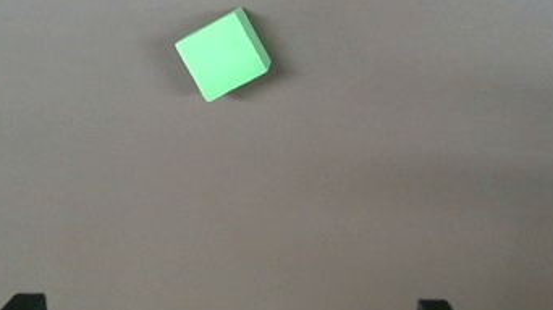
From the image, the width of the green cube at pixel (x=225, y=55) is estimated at 66 millimetres.
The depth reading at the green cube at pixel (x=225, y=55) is 542 millimetres.
